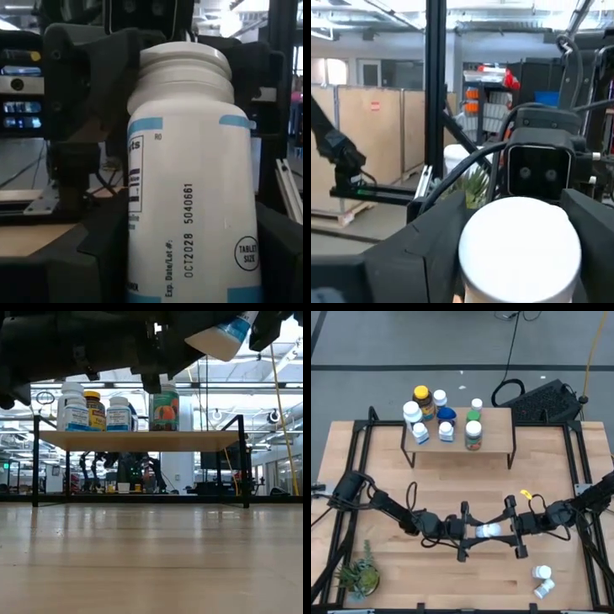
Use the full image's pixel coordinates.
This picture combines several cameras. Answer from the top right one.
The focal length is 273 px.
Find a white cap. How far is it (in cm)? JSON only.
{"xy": [520, 240], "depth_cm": 8.2}
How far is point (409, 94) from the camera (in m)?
3.098
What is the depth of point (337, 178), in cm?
67.7
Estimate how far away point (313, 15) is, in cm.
450.3
